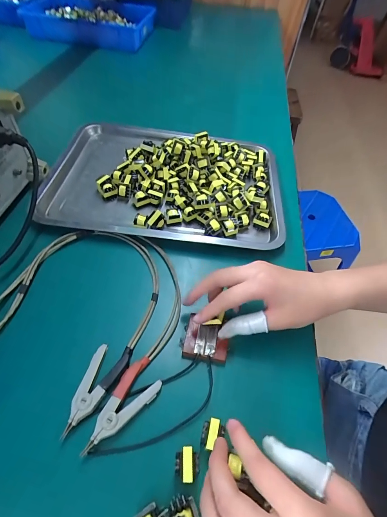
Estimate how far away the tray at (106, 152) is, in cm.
48.7
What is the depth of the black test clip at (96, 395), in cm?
27.8
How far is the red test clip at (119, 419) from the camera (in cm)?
27.2
